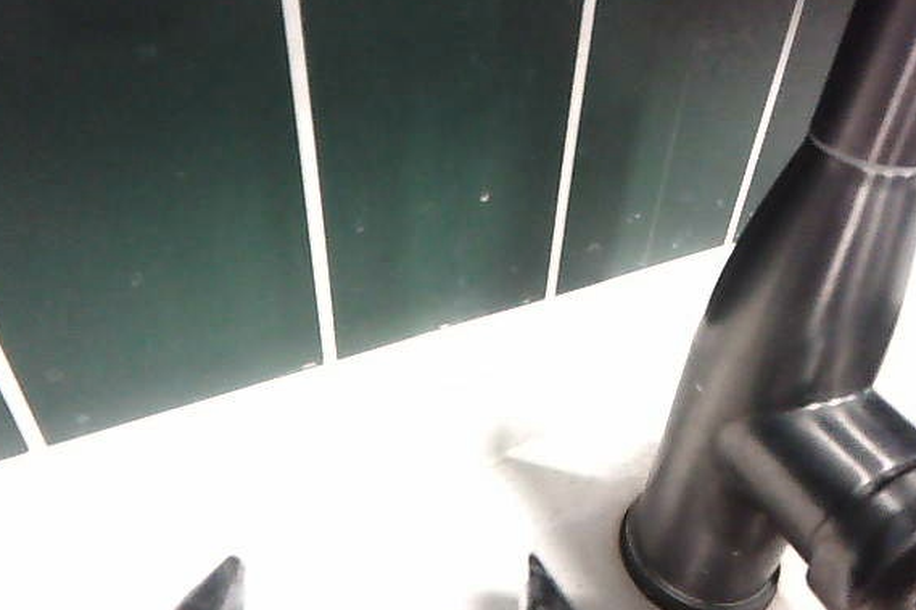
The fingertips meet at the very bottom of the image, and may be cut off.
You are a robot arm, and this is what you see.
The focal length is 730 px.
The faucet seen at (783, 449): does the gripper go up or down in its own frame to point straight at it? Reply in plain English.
To aim directly at the faucet seen at (783, 449), the end effector must shift, in its own frame, down.
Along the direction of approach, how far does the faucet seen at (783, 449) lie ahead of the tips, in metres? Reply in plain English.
To be level with the faucet seen at (783, 449), the gripper must still advance 0.064m.
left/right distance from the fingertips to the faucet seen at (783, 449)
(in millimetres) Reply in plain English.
Seen from the wrist camera, the faucet seen at (783, 449) is offset from the fingertips by 83mm to the right.
